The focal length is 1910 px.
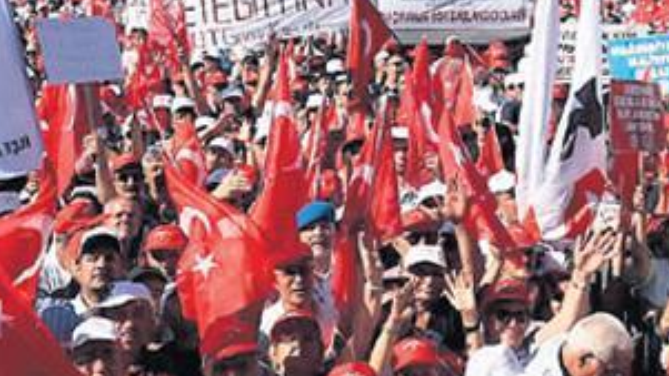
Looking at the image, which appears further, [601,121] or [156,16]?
[156,16]

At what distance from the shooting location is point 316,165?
10510 mm

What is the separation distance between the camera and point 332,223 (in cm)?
821

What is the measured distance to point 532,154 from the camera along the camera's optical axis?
375 inches

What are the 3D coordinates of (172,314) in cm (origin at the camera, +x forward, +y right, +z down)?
(715, -61, 47)

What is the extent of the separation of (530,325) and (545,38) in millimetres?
2908

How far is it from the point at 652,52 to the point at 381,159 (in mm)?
4581

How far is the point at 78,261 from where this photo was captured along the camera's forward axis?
24.2 feet

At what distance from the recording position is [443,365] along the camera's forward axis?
650cm

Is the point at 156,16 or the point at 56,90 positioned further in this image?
the point at 156,16

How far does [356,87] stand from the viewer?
13174 mm

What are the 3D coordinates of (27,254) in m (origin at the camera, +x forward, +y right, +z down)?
(6.12, -0.98, 0.21)

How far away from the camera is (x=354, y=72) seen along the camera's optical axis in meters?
13.3

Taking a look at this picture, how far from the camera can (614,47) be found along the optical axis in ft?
44.0

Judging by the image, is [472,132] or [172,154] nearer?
[172,154]

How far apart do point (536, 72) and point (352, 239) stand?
2.25 meters

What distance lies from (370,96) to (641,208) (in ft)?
17.4

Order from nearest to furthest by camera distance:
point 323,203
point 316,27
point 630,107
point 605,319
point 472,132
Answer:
1. point 605,319
2. point 323,203
3. point 630,107
4. point 472,132
5. point 316,27

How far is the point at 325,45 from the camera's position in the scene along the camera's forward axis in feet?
71.1

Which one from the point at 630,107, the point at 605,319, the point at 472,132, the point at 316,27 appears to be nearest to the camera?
the point at 605,319

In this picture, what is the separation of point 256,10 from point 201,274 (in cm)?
1020

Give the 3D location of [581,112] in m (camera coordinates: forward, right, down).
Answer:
(9.53, 1.23, -0.38)

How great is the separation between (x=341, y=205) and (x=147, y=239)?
4.54 feet
